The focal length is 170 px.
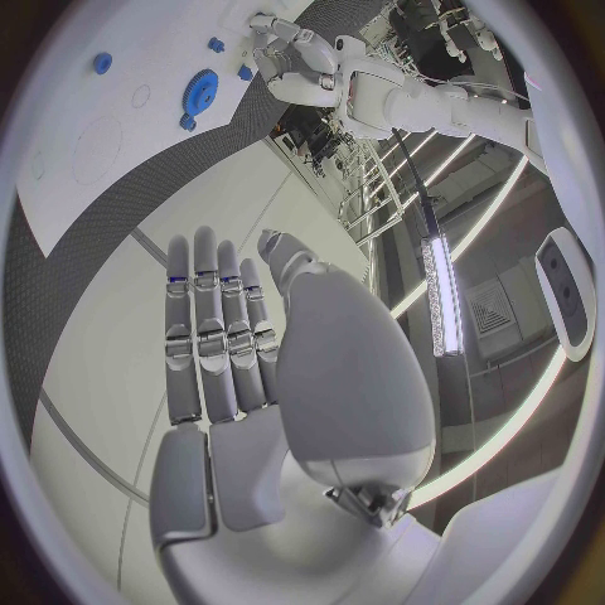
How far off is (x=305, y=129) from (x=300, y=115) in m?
0.143

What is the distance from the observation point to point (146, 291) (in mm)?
781

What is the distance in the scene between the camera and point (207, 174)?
3.089ft

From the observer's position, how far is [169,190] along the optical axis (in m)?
0.296

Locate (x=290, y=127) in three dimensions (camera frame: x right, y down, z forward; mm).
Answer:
(-73, -1576, 1532)

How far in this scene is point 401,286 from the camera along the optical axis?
2.305 m

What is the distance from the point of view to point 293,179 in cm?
128.3

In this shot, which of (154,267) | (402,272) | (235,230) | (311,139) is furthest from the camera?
(402,272)

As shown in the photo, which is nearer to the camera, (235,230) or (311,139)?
(235,230)

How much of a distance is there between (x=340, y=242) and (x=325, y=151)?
42.75 inches

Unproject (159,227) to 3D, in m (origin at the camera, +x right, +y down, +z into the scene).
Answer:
(-0.803, -0.354, 0.768)

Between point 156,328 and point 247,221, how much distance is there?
0.901 meters

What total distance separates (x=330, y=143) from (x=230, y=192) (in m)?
1.329

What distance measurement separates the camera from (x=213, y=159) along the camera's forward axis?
0.394 m

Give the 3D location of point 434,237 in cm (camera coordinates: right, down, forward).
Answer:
(55.0, -21.1, 53.5)

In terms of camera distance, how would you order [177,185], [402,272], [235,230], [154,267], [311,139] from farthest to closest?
[402,272] → [311,139] → [235,230] → [154,267] → [177,185]

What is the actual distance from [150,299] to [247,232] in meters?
0.802

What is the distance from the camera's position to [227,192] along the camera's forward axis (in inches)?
42.34

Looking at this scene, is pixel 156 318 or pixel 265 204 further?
pixel 265 204

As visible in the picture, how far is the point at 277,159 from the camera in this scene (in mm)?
1155

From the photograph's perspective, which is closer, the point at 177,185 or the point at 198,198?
the point at 177,185

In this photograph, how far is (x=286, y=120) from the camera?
1498mm

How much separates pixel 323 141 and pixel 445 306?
1879 millimetres
